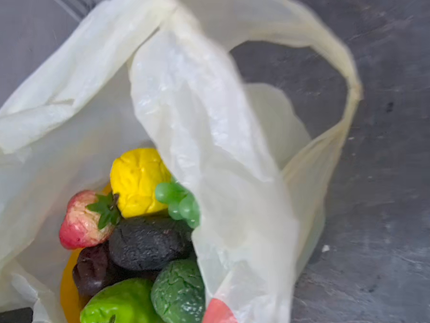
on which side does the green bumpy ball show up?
Left
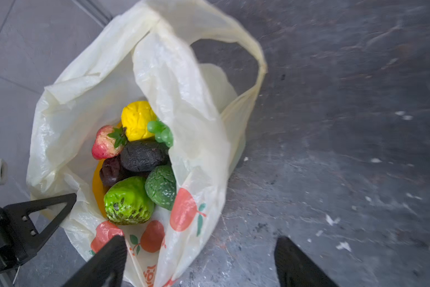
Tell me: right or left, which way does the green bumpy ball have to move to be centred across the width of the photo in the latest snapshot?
Right
